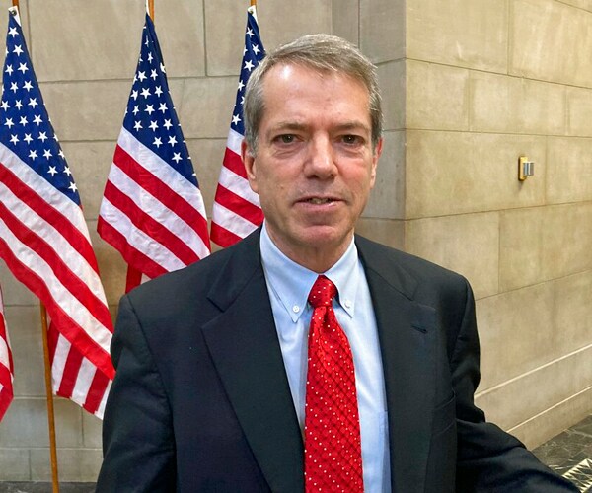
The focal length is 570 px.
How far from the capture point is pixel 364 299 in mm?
1557

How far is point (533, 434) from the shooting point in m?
4.52

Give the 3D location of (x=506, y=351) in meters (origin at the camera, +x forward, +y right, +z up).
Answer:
(4.27, 1.59, -0.79)

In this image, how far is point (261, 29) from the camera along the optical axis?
375 cm

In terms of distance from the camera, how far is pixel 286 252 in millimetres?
1475

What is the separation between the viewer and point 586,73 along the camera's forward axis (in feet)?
15.4

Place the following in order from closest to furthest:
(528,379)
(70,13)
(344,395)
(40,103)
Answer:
1. (344,395)
2. (40,103)
3. (70,13)
4. (528,379)

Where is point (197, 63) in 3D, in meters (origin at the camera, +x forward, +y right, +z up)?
(3.73, -0.65, 1.20)

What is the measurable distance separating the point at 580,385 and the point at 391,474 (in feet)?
14.3

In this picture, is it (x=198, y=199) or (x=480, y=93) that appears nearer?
(x=198, y=199)

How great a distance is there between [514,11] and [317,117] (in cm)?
334

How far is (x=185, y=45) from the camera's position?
12.2ft

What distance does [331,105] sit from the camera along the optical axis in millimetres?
1335

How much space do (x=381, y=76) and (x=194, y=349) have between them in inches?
104

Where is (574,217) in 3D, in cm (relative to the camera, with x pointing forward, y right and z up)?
(476, 234, 24)

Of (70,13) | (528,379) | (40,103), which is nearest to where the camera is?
(40,103)

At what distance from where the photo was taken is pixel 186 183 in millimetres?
3170

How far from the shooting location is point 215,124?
379 cm

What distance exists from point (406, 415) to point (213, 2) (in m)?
3.15

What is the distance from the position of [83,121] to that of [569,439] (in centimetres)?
444

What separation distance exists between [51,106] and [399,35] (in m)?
2.26

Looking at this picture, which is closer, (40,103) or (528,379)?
(40,103)

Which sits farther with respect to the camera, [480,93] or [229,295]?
[480,93]
